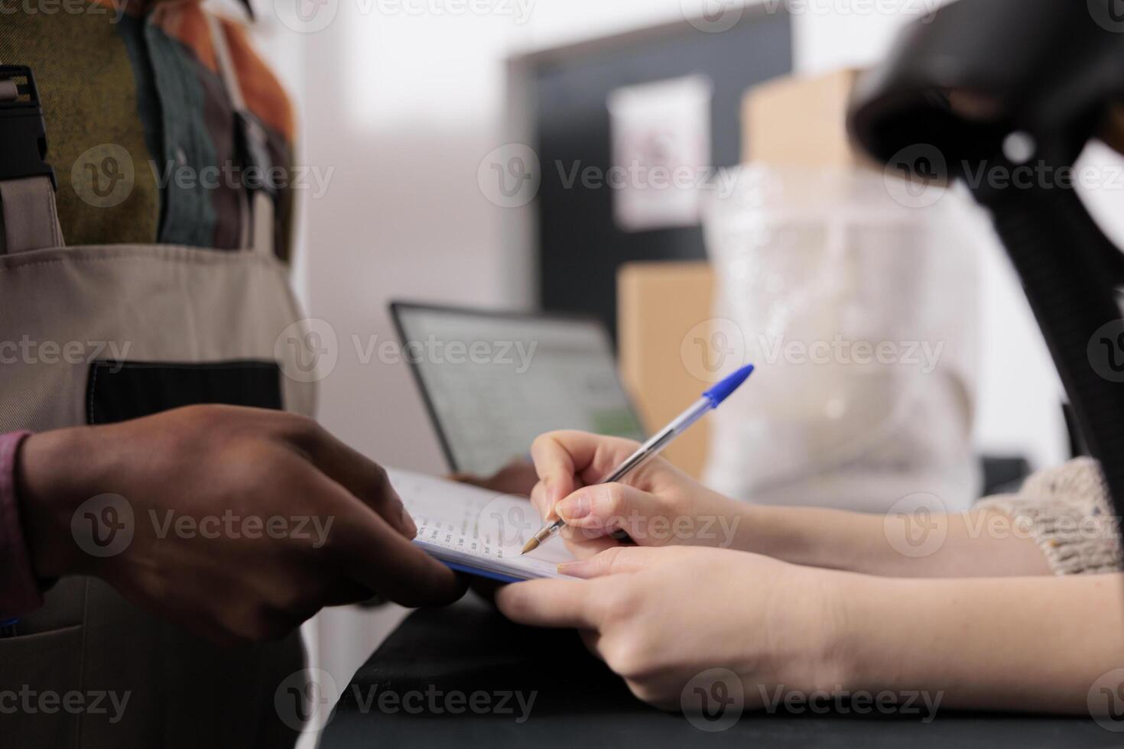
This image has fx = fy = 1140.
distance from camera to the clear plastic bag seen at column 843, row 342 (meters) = 1.205
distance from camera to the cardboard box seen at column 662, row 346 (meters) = 1.515
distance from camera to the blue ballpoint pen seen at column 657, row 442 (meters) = 0.602
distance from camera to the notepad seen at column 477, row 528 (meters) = 0.600
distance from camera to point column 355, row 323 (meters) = 1.654
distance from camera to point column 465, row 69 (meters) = 1.860
